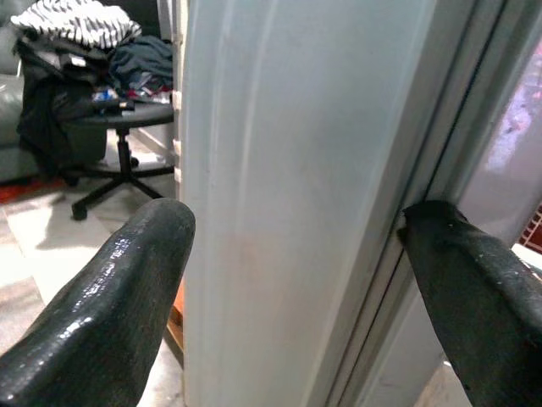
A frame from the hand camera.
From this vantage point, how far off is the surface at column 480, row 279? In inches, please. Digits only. 2.6
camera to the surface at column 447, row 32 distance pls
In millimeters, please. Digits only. 75
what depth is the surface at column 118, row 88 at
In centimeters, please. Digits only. 105.8
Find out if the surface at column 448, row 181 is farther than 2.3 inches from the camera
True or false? True
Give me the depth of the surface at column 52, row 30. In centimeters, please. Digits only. 100.8
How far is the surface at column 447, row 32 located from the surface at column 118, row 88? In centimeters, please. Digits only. 115.1
